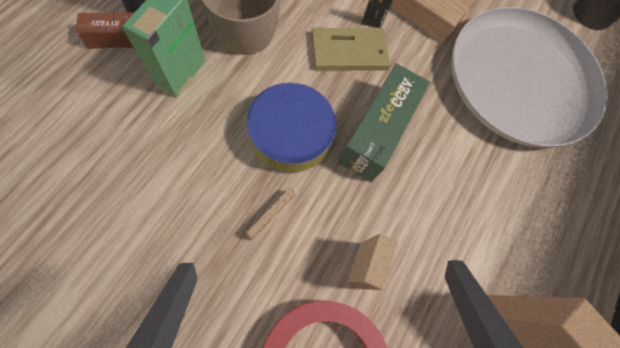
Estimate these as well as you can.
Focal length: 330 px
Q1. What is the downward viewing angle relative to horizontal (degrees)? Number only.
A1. 70

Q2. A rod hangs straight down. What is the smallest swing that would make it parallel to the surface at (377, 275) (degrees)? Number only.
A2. 90

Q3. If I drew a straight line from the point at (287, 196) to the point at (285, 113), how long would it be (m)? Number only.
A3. 0.08

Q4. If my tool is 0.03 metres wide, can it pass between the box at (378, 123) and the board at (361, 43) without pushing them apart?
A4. no

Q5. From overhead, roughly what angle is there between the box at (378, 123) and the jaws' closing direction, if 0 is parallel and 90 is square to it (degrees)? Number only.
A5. 60

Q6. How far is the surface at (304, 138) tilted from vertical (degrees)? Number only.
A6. 90

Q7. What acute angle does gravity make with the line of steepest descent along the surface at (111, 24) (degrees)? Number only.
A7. 89

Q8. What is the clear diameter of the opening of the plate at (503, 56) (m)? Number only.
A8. 0.18

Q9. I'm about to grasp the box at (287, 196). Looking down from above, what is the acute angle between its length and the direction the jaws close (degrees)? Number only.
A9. 48

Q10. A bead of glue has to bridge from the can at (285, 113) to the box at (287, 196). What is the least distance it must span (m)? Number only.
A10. 0.02

